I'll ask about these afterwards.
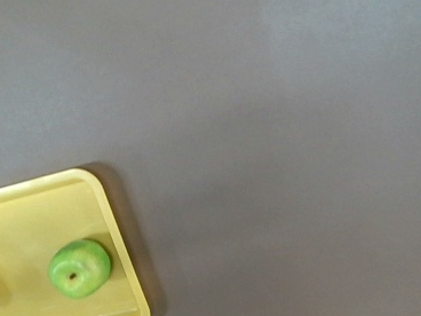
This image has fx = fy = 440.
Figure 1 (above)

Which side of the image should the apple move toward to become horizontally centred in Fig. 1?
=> right
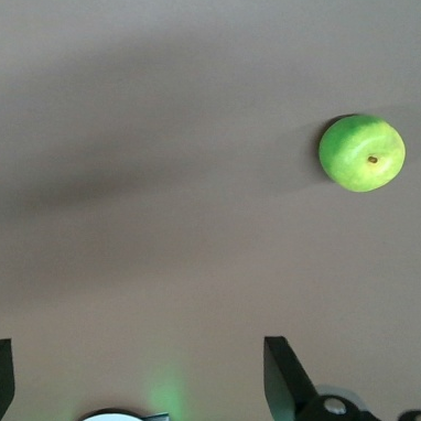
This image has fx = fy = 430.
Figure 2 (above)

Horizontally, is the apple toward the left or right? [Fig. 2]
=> right
